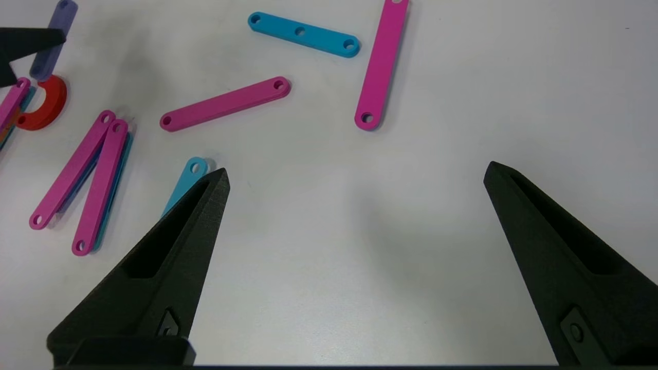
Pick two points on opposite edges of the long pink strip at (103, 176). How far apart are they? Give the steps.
True size ≈ 12.8 cm
Edge pixels: (80, 255), (121, 120)
Size in the image = √((121 - 80)² + (255 - 120)²) = 141 px
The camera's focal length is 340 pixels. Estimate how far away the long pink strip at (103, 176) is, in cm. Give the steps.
Distance = focal length · true size / size in the image = 340 · 12.8 / 141 = 30.9 cm
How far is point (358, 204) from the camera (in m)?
0.255
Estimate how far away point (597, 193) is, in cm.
22.1
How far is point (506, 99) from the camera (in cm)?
25.1
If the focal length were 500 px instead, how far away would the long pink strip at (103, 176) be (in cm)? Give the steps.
Distance = focal length · true size / size in the image = 500 · 12.8 / 141 = 45.4 cm
